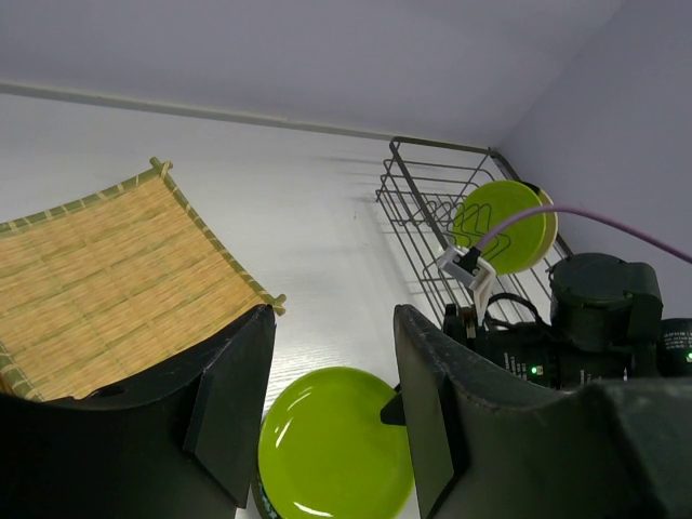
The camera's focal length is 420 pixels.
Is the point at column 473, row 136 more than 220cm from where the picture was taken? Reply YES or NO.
NO
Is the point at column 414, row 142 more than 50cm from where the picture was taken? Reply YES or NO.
YES
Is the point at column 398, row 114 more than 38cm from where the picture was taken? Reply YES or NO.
YES
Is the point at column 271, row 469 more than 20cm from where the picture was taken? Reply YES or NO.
YES
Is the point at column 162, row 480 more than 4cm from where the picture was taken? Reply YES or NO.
YES
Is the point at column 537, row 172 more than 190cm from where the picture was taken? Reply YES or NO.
NO
